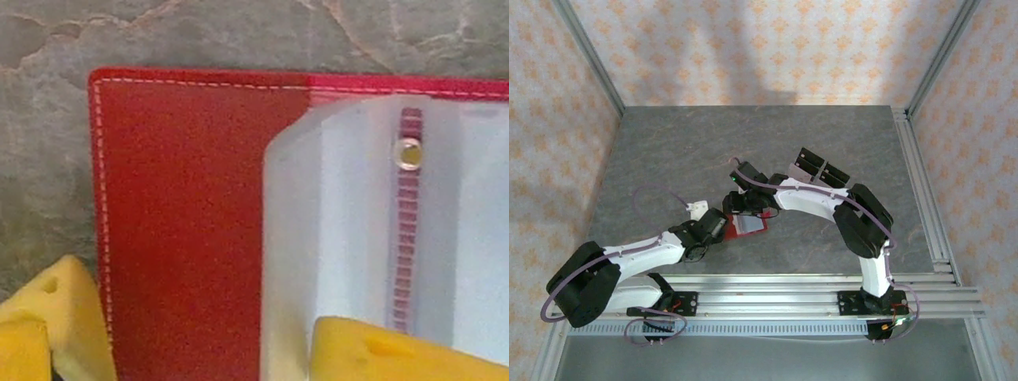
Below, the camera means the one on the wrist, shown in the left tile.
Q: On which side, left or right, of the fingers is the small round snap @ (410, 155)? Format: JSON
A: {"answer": "right"}
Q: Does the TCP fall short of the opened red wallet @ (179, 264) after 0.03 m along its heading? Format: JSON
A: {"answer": true}
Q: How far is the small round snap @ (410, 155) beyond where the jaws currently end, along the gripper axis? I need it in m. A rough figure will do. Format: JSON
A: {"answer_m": 0.04}
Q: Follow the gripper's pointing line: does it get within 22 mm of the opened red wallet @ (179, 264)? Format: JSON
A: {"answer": false}
